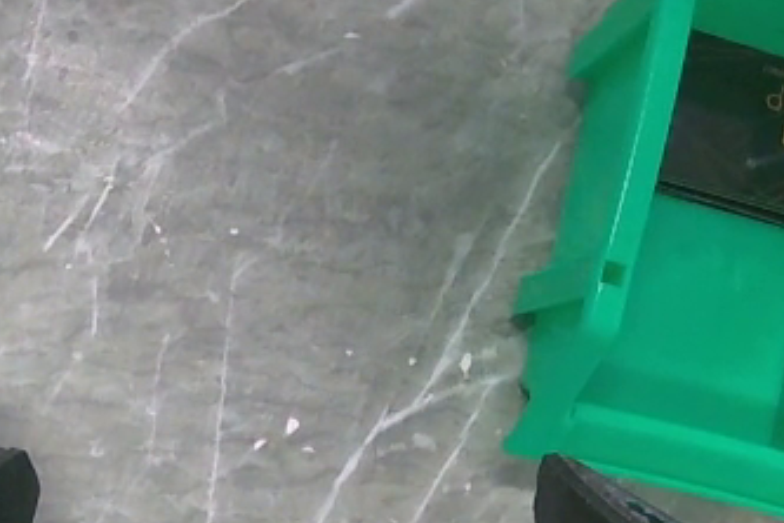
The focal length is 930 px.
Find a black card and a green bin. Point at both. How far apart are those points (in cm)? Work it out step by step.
Black card: at (756, 126), depth ≈ 34.1 cm
Green bin: at (731, 356), depth ≈ 34.6 cm
Offset in the image plane ≈ 8.6 cm
Depth offset = 34.6 - 34.1 = 0.5 cm
Distance = √(offset in the image plane² + depth offset²) = √(8.6² + 0.5²) = 8.6 cm
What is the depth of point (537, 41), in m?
0.344
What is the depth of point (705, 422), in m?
0.344
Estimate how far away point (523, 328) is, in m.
0.339
